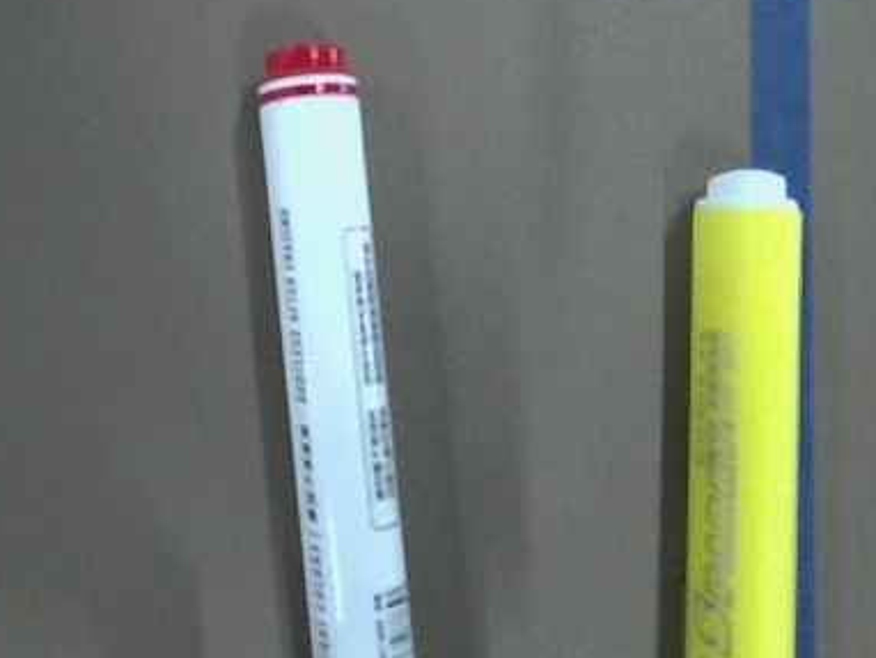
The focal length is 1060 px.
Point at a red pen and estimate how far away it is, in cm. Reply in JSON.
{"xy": [335, 370], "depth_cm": 16.0}
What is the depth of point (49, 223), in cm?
17.3
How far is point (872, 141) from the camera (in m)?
0.18
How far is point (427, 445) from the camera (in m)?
0.17
